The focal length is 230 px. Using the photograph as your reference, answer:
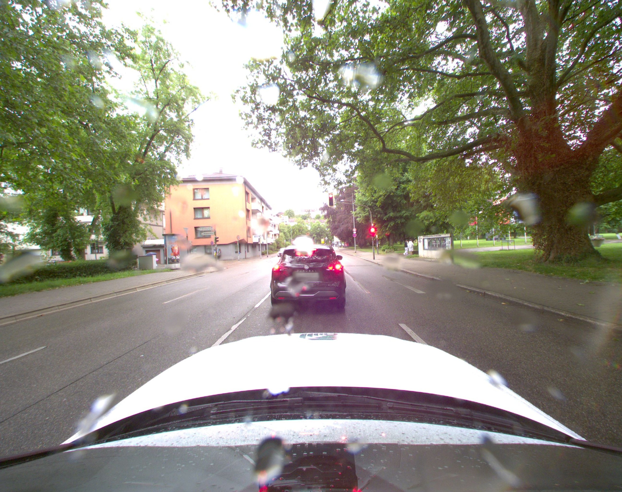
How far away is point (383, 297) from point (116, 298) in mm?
9861

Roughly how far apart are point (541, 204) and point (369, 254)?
77.0 ft

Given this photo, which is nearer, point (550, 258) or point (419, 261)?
point (550, 258)

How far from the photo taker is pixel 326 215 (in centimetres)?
6586

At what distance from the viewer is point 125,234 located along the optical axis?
1728cm

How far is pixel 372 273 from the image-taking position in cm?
1270

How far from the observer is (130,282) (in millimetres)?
11498

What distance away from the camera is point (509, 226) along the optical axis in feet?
67.3

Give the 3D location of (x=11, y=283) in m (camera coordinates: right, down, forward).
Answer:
(-14.64, 1.85, 11.20)

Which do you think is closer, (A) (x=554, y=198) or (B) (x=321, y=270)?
(B) (x=321, y=270)

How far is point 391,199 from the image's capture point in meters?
32.5

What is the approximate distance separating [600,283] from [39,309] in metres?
15.9

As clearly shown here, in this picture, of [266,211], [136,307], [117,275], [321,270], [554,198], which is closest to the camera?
[321,270]

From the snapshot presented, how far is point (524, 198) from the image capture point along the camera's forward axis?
899 centimetres

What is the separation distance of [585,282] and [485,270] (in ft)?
11.8

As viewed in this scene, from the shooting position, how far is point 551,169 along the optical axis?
28.8 ft

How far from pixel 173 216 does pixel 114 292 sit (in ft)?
92.3

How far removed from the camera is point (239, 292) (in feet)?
26.6

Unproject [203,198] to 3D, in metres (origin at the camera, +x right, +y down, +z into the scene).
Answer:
(-16.40, -6.72, 34.18)

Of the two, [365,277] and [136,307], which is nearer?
[136,307]

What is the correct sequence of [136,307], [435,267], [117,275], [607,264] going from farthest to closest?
[117,275] > [435,267] > [607,264] > [136,307]

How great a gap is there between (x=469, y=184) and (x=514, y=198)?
33.9 ft

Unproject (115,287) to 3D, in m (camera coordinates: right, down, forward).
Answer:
(-8.78, 1.86, 10.23)
